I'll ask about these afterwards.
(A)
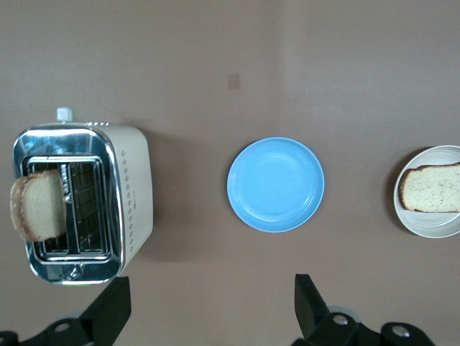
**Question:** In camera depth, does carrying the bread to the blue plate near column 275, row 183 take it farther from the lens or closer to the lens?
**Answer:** farther

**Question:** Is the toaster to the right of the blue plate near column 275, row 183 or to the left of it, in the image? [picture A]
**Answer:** left

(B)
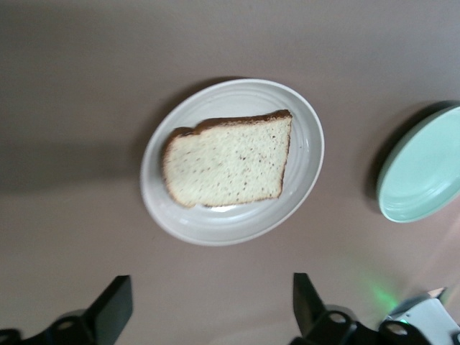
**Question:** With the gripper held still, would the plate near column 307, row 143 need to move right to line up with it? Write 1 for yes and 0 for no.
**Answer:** 0

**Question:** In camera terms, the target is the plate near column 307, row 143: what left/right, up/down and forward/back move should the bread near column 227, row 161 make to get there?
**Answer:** right 9.0cm, up 2.2cm and forward 2.2cm

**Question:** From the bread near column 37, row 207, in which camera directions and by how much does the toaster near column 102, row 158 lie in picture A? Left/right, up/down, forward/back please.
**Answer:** right 8.5cm, up 6.8cm and forward 1.2cm

